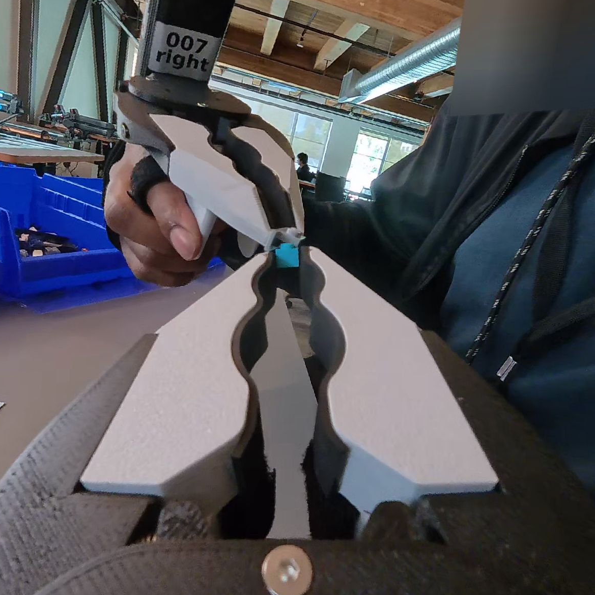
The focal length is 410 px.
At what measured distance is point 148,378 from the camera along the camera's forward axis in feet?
0.27

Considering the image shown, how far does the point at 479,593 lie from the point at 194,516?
1.49 inches

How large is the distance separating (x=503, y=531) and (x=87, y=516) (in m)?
0.06

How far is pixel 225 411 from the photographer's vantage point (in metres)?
0.08

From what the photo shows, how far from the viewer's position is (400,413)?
0.250 feet

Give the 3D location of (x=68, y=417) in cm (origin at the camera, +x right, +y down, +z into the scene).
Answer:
(-4.2, 2.2, 7.4)

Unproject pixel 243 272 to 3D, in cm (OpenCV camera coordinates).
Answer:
(-1.6, -0.7, 11.8)

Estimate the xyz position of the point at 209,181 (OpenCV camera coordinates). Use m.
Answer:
(-0.038, -0.049, 0.175)

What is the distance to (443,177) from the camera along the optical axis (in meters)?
0.38

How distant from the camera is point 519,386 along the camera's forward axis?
0.26 metres

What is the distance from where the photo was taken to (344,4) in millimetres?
4560

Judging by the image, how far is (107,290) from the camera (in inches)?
21.62

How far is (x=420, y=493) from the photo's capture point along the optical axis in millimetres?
64

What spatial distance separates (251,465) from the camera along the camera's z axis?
0.976 feet
